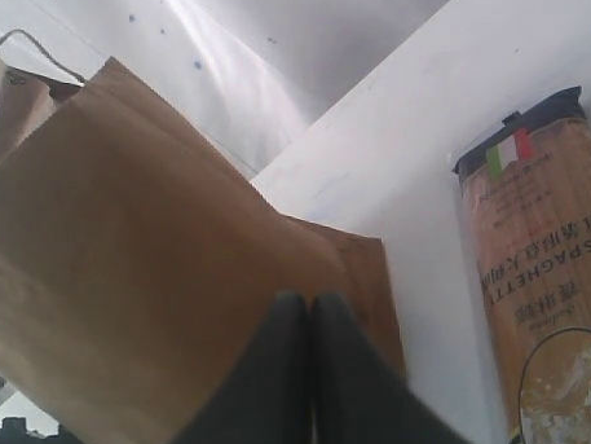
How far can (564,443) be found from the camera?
0.912 feet

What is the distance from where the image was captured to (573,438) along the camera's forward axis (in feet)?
0.91

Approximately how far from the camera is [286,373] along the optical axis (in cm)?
8.7

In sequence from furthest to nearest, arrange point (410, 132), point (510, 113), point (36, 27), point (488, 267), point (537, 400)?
point (36, 27), point (410, 132), point (510, 113), point (488, 267), point (537, 400)

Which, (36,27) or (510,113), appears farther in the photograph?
(36,27)

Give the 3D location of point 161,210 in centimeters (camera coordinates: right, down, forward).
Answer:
(-7.2, -0.6, 34.3)

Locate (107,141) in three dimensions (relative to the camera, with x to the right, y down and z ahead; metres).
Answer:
(-0.098, -0.042, 0.331)

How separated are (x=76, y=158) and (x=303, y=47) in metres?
0.56

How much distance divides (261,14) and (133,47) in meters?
0.18

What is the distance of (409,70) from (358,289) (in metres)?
0.33

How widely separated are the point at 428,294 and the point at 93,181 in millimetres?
241

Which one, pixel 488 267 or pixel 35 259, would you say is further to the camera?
pixel 488 267

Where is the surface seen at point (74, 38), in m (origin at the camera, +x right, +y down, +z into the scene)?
(-0.291, -0.241, 0.825)

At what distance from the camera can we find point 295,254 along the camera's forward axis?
420 mm

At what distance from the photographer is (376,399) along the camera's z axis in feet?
0.27

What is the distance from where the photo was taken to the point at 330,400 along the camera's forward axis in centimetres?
8.6

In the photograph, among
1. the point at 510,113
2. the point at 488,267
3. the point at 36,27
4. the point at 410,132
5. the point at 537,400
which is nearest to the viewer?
the point at 537,400

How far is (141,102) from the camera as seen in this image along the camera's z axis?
0.37 m

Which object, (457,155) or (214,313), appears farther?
(457,155)

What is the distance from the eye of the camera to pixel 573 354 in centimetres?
30.2

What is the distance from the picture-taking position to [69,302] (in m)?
0.32

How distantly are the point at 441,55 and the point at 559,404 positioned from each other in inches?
18.15

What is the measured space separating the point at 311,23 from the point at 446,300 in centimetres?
49.7
